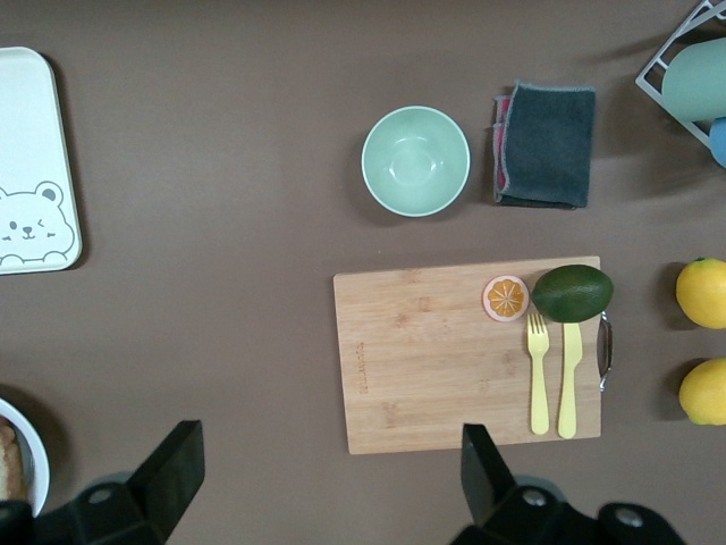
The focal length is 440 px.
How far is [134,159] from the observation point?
1.791ft

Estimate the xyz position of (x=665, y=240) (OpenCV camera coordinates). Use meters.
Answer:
(0.375, -0.043, 0.545)

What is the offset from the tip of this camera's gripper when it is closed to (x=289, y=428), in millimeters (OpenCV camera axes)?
(-91, 146, 421)

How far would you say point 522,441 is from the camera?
568 mm

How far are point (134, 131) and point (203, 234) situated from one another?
152 mm

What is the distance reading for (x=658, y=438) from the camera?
57.7 cm

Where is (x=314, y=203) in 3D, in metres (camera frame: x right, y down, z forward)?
(-0.064, -0.088, 0.548)

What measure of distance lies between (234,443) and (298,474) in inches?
3.80

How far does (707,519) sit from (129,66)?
37.49 inches

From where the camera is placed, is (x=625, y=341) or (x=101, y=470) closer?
(x=625, y=341)

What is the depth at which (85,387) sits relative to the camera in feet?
1.915

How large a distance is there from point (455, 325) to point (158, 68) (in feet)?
1.586

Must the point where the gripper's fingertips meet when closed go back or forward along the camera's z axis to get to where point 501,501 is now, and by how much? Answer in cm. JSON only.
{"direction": "back", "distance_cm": 5.7}

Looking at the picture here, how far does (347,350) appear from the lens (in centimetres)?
55.7

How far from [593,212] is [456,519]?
0.444 m

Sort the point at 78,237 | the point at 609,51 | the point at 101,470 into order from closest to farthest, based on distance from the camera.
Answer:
1. the point at 609,51
2. the point at 78,237
3. the point at 101,470

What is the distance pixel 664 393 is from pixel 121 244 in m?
0.730

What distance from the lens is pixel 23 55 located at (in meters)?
0.526

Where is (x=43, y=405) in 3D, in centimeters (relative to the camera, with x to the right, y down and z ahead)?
(-43.6, 17.8, 58.8)

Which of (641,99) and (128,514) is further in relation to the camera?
(641,99)

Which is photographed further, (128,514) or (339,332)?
(339,332)

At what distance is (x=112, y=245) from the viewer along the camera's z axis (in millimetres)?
560

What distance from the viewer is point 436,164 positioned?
1.713 ft

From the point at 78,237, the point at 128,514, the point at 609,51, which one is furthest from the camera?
the point at 78,237

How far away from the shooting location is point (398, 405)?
1.854 ft

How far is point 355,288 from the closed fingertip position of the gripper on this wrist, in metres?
0.387

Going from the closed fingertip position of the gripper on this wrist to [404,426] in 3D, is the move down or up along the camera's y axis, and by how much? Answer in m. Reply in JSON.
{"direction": "down", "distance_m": 0.137}
